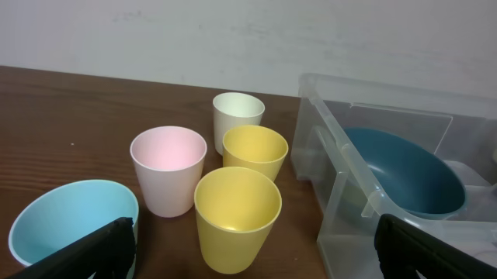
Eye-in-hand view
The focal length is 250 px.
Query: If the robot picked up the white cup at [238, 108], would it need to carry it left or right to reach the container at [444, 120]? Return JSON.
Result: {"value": "right"}
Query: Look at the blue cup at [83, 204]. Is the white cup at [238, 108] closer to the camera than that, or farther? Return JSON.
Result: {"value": "farther"}
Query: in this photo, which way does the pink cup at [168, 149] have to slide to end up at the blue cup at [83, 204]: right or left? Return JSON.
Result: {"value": "left"}
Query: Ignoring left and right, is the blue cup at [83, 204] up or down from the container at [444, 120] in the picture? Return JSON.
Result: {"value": "down"}
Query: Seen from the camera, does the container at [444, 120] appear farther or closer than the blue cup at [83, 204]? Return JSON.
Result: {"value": "farther"}
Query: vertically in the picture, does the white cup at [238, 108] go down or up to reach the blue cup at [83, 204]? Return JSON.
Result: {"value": "down"}
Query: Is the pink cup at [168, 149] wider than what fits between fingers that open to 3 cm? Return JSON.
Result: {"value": true}
